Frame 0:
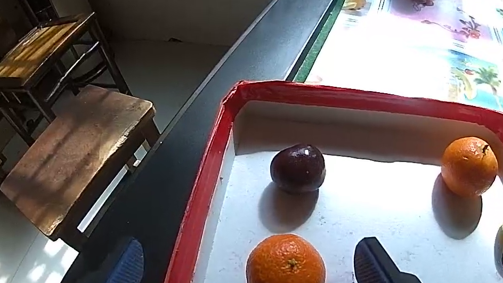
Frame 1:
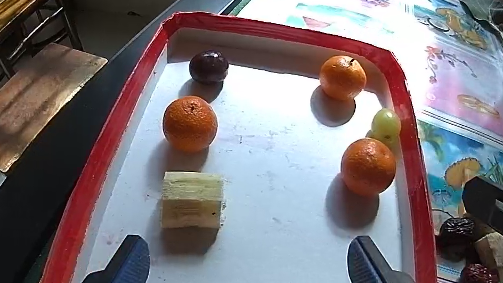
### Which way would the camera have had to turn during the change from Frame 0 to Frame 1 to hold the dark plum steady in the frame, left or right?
left

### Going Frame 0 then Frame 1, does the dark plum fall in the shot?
no

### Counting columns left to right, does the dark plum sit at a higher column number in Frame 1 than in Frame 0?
no

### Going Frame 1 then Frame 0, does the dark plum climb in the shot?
no

